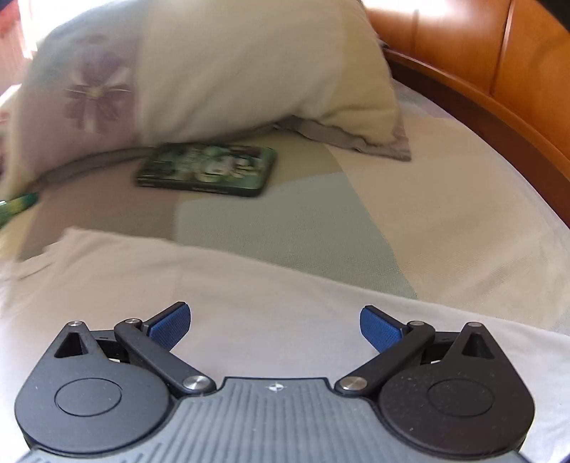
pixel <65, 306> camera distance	17.4 cm
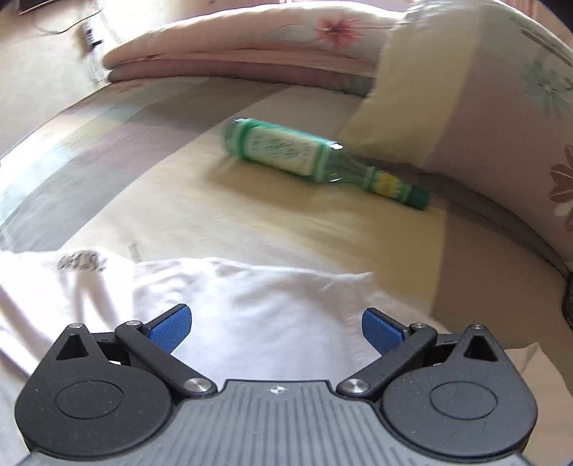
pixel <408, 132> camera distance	23.4 cm
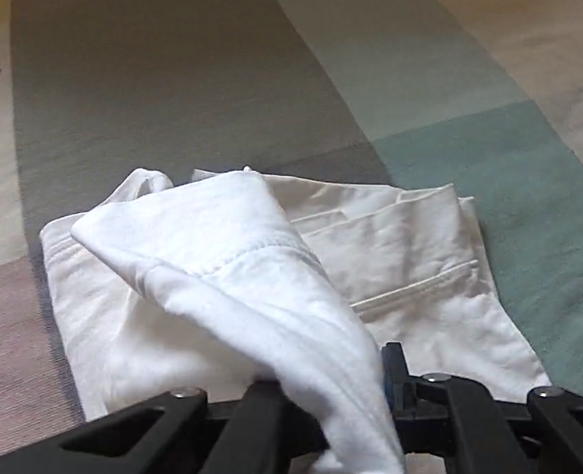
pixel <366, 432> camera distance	9.7 cm
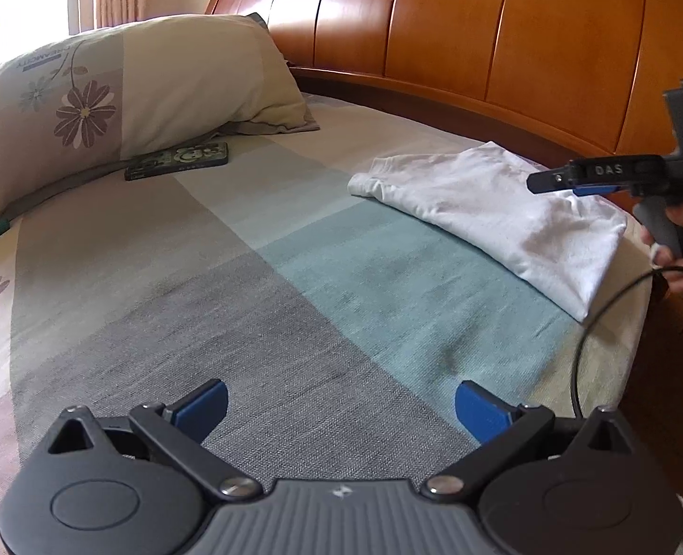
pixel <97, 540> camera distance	3.5 cm
